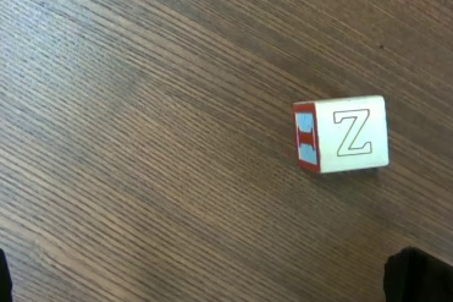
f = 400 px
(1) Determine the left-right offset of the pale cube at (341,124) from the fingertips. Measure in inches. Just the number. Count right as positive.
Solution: +2.2
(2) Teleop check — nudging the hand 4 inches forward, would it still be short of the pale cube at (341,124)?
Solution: no
